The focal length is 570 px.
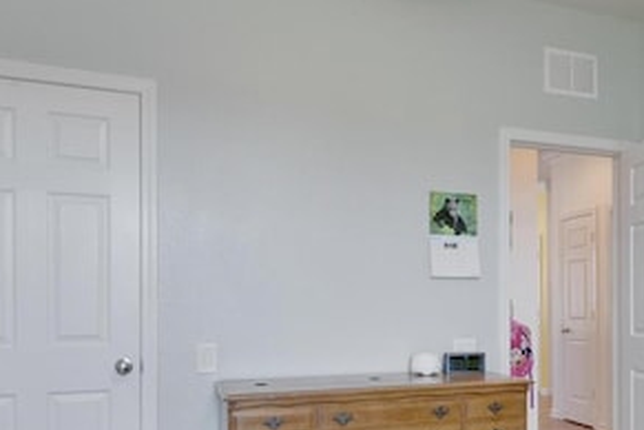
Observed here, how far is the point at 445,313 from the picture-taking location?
2872mm

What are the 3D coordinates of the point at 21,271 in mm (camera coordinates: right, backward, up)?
(-1190, -2503, -253)

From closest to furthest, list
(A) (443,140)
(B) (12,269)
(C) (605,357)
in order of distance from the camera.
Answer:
1. (B) (12,269)
2. (A) (443,140)
3. (C) (605,357)

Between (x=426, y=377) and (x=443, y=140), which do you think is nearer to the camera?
(x=426, y=377)

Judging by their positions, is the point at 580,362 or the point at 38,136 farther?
the point at 580,362

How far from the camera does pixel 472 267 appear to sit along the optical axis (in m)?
2.92

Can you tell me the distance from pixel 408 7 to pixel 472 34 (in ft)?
1.23

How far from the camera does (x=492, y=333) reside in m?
2.90

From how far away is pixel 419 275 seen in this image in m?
2.88

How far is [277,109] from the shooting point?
2831 mm

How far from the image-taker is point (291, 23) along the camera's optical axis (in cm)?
291

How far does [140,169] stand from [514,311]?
4.35 metres

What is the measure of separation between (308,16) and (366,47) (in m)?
0.31

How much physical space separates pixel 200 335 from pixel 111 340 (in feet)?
1.17

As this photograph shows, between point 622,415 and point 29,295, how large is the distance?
302 centimetres

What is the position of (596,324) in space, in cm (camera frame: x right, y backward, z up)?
(267, -513, -106)

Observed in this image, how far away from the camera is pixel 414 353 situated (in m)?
2.80

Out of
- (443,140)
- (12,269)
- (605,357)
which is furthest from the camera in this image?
(605,357)

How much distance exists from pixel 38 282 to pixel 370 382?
1.43m

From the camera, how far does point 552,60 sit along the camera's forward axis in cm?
322

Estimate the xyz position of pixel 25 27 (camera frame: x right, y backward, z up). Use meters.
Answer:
(-1.17, -2.65, 0.73)

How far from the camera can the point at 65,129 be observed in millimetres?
2619

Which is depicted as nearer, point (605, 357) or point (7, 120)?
point (7, 120)
